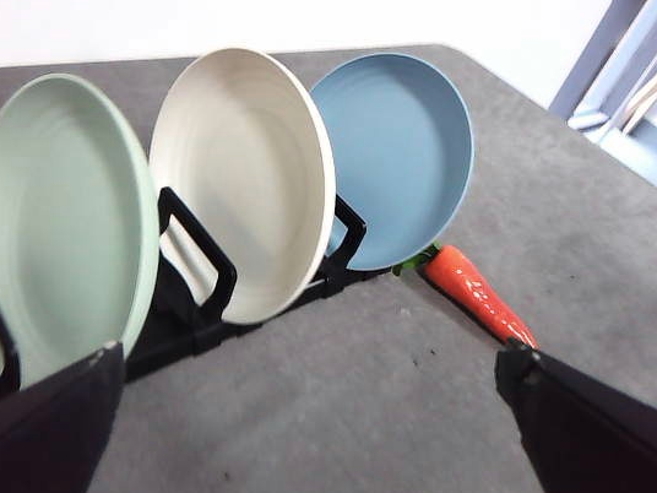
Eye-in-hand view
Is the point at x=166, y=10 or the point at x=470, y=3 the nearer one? The point at x=166, y=10.
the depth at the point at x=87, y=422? Roughly 9.1 centimeters.
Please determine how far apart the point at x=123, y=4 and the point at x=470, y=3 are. Roughly 69.1 centimeters.
